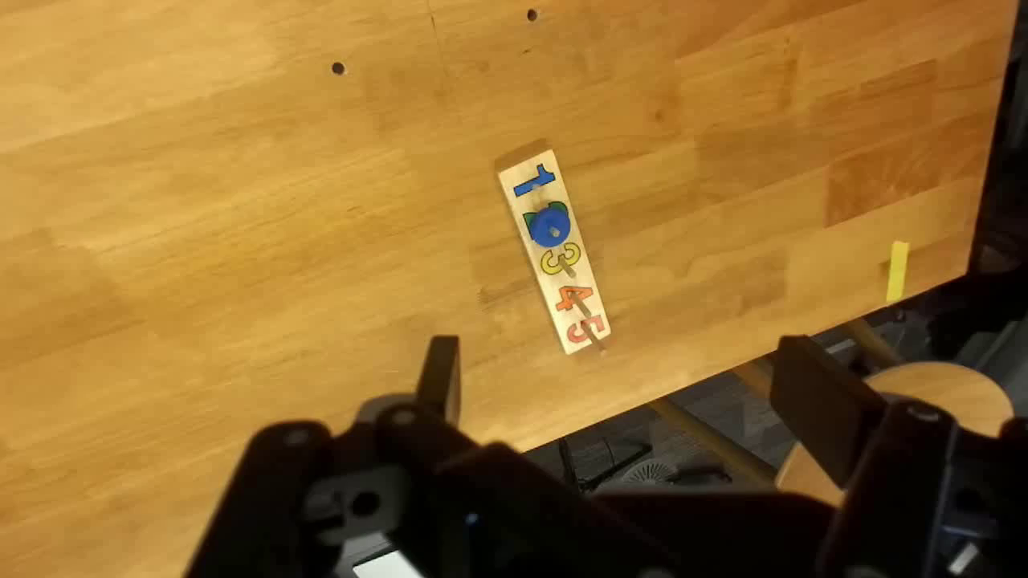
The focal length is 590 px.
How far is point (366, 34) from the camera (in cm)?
44.5
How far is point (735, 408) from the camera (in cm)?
184.6
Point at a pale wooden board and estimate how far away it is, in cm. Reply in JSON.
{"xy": [533, 201], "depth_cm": 53.7}
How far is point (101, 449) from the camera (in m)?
0.529
